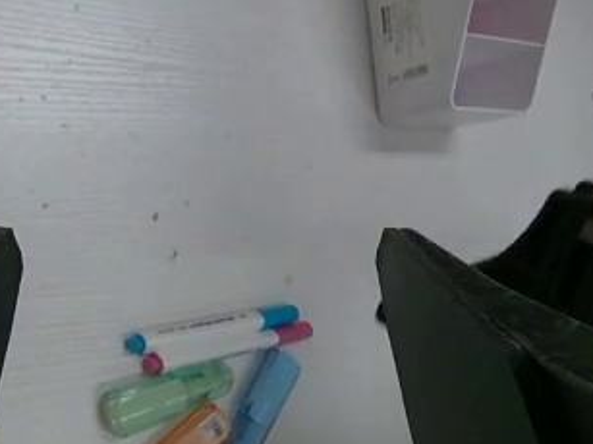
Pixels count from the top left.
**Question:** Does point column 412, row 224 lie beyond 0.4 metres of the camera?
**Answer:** Yes

